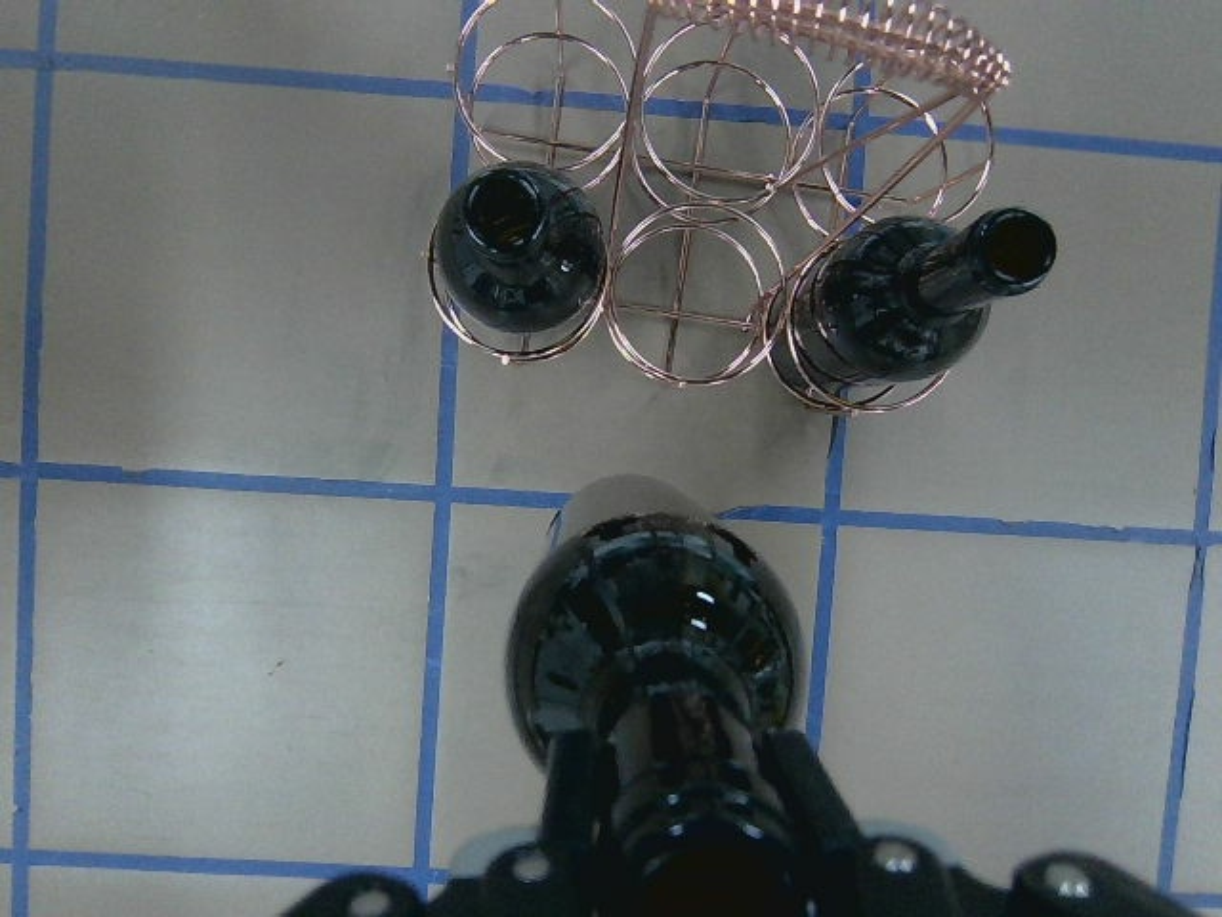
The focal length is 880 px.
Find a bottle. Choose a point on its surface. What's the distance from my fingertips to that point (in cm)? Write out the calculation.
Where the fingertips would meet: at (682, 784), depth ≈ 16.0 cm
Bottle: at (520, 230), depth ≈ 27.4 cm
Ahead = object depth - fingertip depth = 27.4 - 16.0 = 11.4 cm
Right of the fingertips ≈ -4.3 cm
Down from the fingertips ≈ -12.9 cm
Distance = √(ahead² + right² + down²) = √(11.4² + (-4.3)² + (-12.9)²) = 17.7 cm
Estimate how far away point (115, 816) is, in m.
0.54
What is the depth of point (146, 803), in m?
0.54
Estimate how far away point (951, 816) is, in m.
0.56
